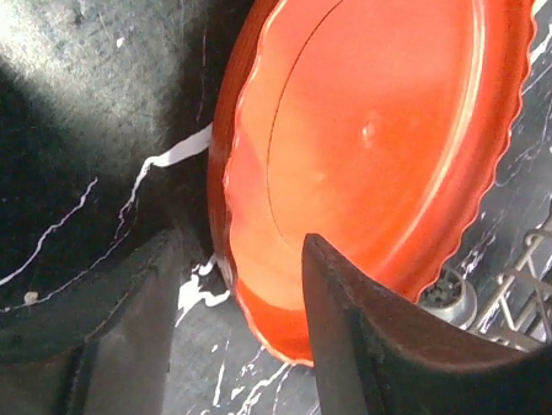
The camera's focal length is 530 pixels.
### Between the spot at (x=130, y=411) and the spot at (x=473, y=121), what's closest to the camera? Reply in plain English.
Going with the spot at (x=130, y=411).

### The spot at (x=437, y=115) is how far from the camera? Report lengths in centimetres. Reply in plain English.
That's 22.9 cm.

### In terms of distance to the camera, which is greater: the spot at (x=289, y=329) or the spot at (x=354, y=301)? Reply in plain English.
It would be the spot at (x=289, y=329).

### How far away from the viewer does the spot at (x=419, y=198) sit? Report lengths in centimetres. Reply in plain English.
The camera is 24.5 cm from the spot at (x=419, y=198).

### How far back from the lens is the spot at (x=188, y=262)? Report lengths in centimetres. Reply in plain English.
It's 15.9 cm away.

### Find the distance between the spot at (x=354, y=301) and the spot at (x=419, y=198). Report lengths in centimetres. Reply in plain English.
Estimated: 15.9 cm.

